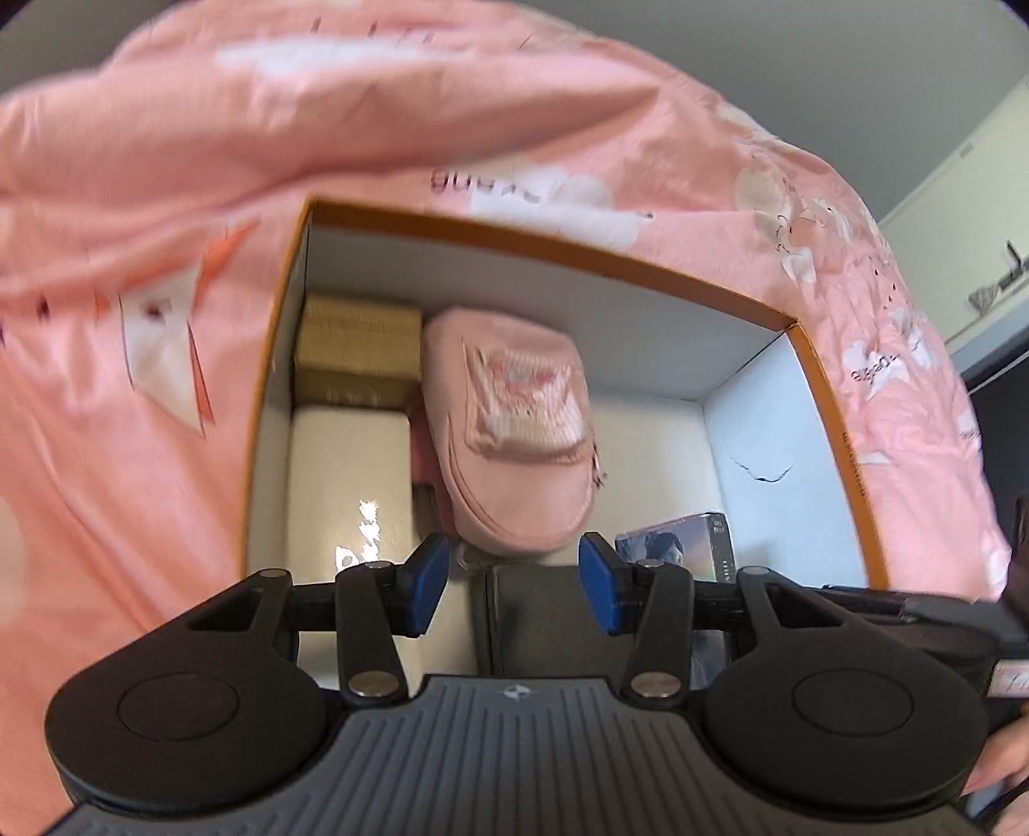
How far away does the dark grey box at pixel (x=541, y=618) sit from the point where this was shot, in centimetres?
20.4 centimetres
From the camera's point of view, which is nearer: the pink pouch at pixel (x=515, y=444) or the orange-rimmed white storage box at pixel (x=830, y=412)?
the pink pouch
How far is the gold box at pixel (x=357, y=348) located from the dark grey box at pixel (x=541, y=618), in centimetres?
14.6 centimetres
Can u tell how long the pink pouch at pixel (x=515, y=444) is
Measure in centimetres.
12.0 centimetres
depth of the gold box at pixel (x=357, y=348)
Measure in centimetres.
20.4 centimetres
